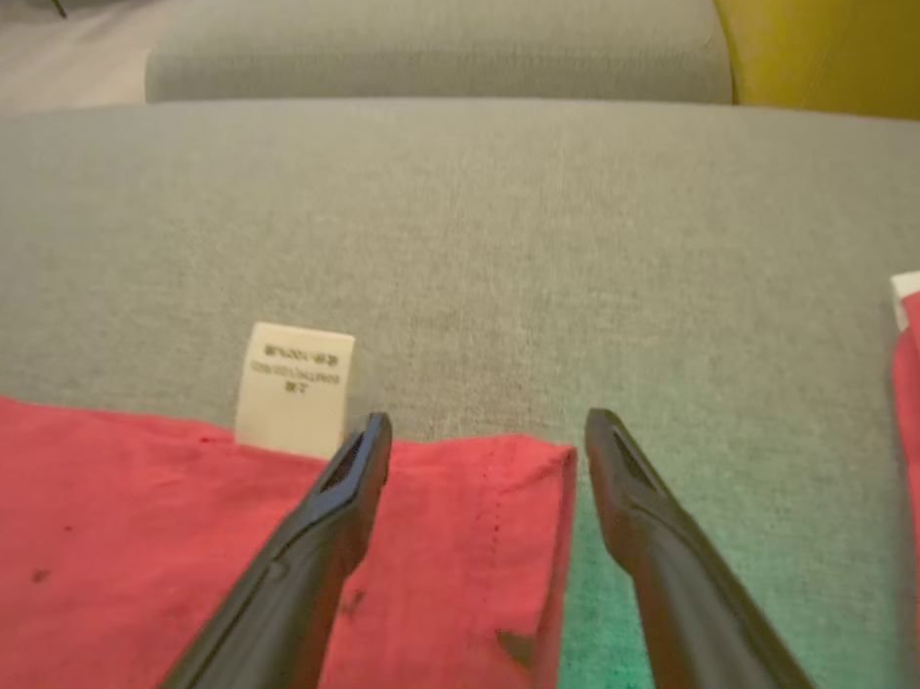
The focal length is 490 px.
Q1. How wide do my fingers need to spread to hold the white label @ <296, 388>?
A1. 3.2 cm wide.

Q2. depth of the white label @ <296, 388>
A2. Roughly 14.5 cm.

